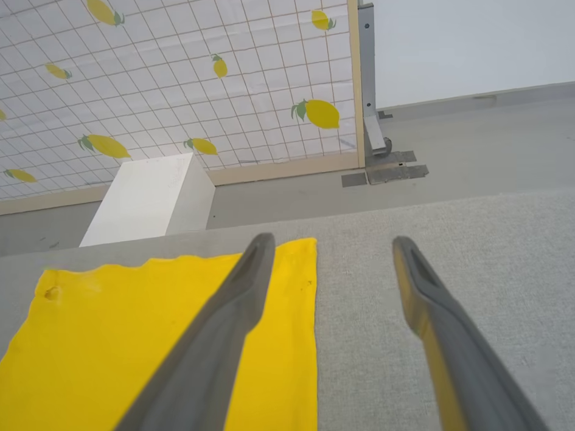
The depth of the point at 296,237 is 0.34 meters.
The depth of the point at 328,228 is 0.34 meters.
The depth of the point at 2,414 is 0.29 meters.
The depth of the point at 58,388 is 0.29 meters.
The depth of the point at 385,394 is 0.22 meters.
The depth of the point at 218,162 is 0.87 meters.
